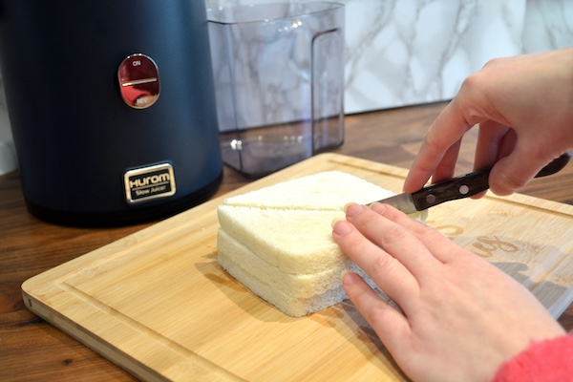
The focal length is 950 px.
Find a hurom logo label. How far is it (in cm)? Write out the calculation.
Location: (149, 183)
Edge pixels: (125, 189), (174, 177)
Span in the image = √((174 - 125)² + (189 - 177)²) = 50 px
Actual span ≈ 3.9 cm
Depth = focal length × actual span / span in the image = 950 × 3.9 / 50 = 74.1 cm
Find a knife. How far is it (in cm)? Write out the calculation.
Location: (456, 189)
Edge pixels: (369, 204), (567, 160)
Span in the image = √((567 - 369)² + (204 - 160)²) = 203 px
Actual span ≈ 14.6 cm
Depth = focal length × actual span / span in the image = 950 × 14.6 / 203 = 68.3 cm
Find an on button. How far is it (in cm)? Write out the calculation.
Location: (138, 81)
Edge pixels: (135, 53), (142, 108)
Span in the image = √((142 - 135)² + (108 - 53)²) = 55 px
Actual span ≈ 4.1 cm
Depth = focal length × actual span / span in the image = 950 × 4.1 / 55 = 70.8 cm
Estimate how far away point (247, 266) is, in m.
0.656
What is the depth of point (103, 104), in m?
0.700
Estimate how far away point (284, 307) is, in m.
0.627
